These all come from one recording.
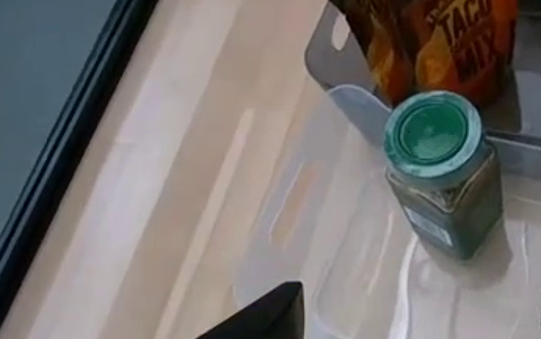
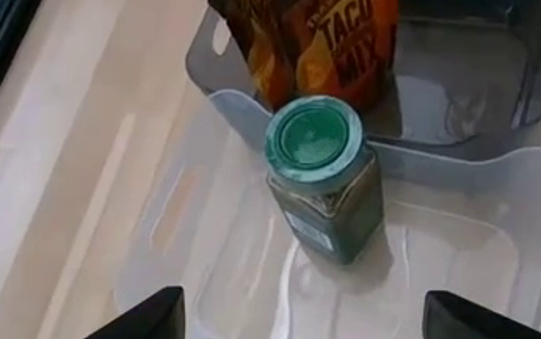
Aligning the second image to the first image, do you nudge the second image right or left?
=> right
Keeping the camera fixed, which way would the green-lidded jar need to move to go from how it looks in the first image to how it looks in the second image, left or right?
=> left
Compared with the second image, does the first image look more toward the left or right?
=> left
